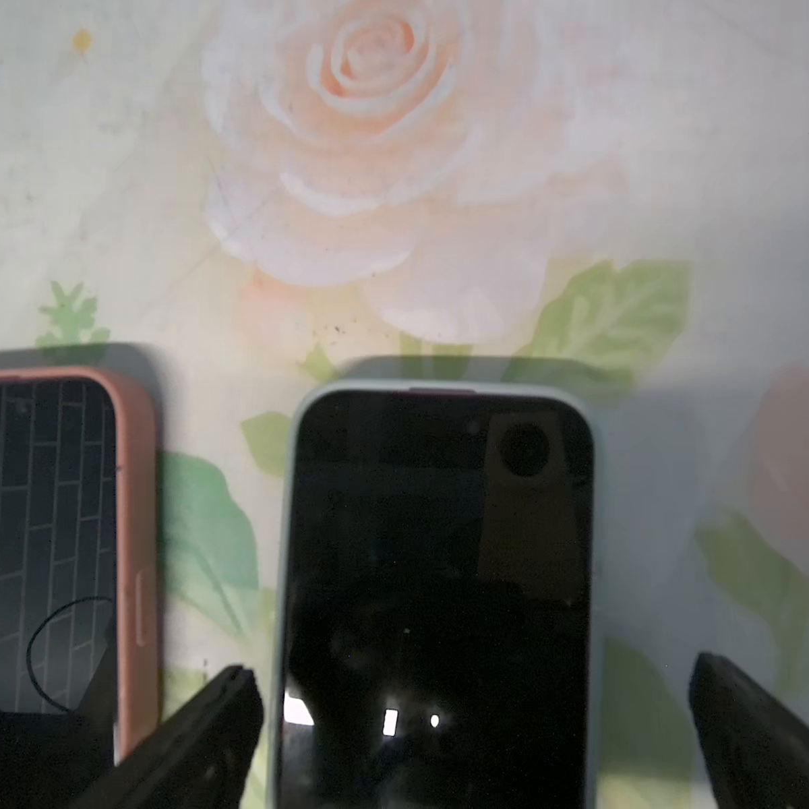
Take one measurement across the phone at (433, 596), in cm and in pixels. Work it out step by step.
True span ≈ 6.8 cm
Edge pixels: (279, 595), (591, 598)
Span in the image = √((591 − 279)² + (598 − 595)²) = 312 px
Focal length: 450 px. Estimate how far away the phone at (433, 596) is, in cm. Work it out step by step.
Distance from the camera = focal length × true span / span in the image = 450 × 6.8 / 312 = 9.8 cm
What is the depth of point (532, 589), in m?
0.097
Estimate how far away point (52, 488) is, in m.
0.118
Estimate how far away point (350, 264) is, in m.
0.122
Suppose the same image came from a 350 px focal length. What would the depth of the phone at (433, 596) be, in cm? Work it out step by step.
Distance from the camera = focal length × true span / span in the image = 350 × 6.8 / 312 = 7.6 cm
